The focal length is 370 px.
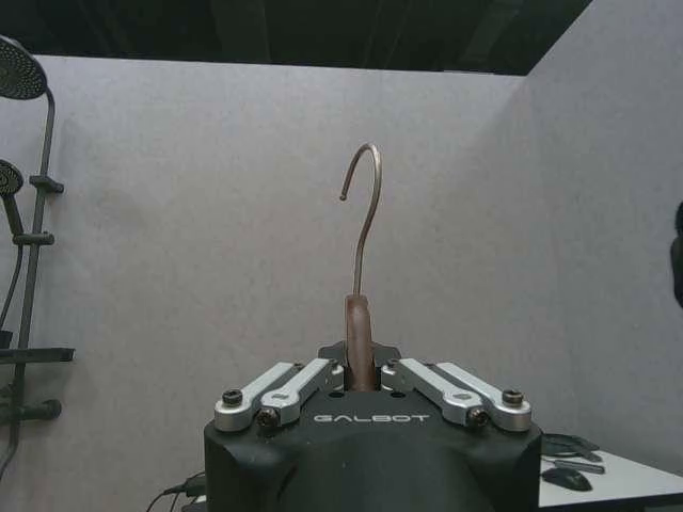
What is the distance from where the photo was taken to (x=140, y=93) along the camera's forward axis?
1236 mm

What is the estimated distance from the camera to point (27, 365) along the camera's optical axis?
1.00m

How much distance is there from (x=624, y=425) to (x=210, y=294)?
123.5cm

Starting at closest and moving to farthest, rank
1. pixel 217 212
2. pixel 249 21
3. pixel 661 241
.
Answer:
1. pixel 661 241
2. pixel 217 212
3. pixel 249 21

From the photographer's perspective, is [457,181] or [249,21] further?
[249,21]

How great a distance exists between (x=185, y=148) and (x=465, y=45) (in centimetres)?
295.1

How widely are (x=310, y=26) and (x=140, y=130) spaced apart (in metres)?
2.34

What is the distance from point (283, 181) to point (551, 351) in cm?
105.5

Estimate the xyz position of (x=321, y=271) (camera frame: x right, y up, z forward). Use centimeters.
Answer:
(-5.5, -5.3, 116.9)

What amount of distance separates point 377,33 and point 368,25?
0.12 meters

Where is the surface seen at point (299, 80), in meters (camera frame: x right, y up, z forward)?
(-0.145, 0.634, 1.330)

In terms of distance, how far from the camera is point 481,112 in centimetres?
141.5

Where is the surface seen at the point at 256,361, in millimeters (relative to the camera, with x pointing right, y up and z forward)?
(-242, -313, 1076)

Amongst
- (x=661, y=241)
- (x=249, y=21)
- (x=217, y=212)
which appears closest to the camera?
(x=661, y=241)

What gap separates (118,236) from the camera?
1.11 m

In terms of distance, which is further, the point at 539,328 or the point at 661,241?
the point at 539,328

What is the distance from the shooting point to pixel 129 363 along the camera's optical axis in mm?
1032

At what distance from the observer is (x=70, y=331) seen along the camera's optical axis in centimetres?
103.3

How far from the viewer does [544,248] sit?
51.53 inches

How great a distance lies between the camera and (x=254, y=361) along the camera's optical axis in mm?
1076

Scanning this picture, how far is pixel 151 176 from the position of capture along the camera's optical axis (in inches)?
46.15

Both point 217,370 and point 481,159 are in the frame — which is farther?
point 481,159

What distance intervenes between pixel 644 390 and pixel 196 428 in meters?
1.21
